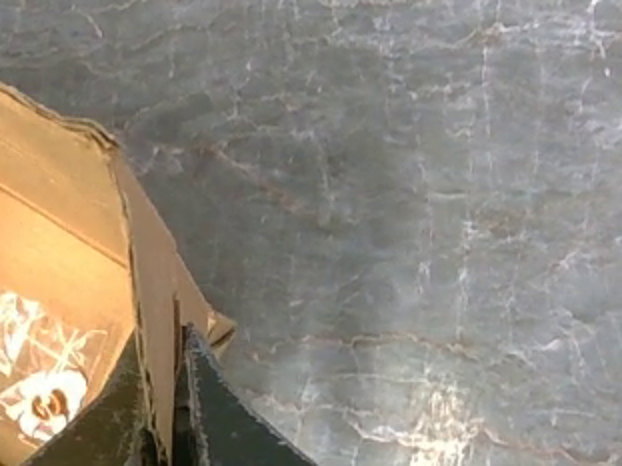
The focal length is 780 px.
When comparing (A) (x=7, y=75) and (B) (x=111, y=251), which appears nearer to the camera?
(B) (x=111, y=251)

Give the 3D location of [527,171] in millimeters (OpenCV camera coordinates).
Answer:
(68, -20, 267)

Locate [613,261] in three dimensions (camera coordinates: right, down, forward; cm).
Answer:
(9.3, 0.9, 26.2)

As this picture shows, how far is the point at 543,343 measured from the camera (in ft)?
0.856

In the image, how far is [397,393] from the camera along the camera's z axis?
261 mm

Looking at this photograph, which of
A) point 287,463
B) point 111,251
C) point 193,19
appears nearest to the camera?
point 287,463

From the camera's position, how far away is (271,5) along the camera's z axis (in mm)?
277

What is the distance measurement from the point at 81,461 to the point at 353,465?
0.616ft

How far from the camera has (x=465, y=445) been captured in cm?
25.9

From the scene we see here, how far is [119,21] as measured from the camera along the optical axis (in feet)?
0.917

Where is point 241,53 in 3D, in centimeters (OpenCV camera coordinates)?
(-2.5, -6.3, 27.6)

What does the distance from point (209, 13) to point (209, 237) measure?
3.15 inches

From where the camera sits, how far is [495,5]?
0.273 meters

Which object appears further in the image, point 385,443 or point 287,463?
point 385,443

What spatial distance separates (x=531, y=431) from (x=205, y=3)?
180 millimetres

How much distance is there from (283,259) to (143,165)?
0.197ft

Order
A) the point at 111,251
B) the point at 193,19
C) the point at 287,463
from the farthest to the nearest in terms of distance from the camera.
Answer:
the point at 193,19 → the point at 111,251 → the point at 287,463

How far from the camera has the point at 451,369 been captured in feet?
0.857

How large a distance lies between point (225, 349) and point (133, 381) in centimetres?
15.3

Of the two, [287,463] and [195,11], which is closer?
[287,463]

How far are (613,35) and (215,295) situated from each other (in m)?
0.153

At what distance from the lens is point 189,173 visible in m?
0.272

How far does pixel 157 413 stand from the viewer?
0.329ft
